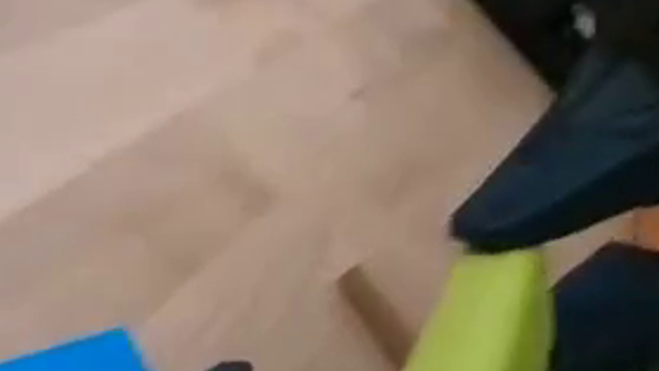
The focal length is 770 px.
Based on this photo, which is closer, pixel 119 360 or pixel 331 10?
pixel 119 360

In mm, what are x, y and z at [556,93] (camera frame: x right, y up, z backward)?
(155, 62, -524)

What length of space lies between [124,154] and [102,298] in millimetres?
58

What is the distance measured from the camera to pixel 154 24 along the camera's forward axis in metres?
0.314

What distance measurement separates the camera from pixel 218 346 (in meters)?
0.243

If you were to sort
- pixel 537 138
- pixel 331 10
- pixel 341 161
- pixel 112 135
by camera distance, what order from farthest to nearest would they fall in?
pixel 331 10 > pixel 341 161 > pixel 112 135 > pixel 537 138

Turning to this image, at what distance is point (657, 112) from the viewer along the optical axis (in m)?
0.137

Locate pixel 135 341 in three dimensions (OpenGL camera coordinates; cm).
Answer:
(-5.7, -4.6, -22.6)

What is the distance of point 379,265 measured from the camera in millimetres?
296

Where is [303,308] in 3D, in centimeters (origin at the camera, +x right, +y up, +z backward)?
(-0.9, -4.4, -27.3)

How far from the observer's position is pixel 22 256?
0.222 metres

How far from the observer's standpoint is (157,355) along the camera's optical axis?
0.748 ft

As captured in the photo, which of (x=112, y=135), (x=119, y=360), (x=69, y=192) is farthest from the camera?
(x=112, y=135)

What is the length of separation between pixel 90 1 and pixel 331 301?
144 mm

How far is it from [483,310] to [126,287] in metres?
0.154

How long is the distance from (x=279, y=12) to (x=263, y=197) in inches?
4.56

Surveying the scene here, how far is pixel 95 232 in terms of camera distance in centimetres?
24.1

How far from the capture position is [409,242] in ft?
1.093

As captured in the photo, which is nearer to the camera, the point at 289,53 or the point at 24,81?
the point at 24,81

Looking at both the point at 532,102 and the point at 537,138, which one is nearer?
the point at 537,138

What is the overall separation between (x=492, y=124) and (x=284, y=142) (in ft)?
0.546

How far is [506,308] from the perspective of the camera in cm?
10.8

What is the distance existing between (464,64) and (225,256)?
0.811 feet
